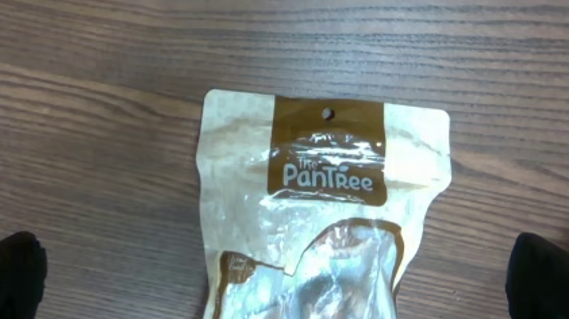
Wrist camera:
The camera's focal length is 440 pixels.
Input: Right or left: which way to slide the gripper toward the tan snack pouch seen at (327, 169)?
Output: Right for the tan snack pouch.
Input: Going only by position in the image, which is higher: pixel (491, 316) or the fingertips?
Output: The fingertips are higher in the image.
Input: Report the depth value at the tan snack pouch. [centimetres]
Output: Roughly 26.0 centimeters.
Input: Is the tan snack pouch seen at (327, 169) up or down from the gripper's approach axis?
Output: The gripper should go down.
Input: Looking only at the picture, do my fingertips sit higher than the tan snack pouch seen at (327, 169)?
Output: No.
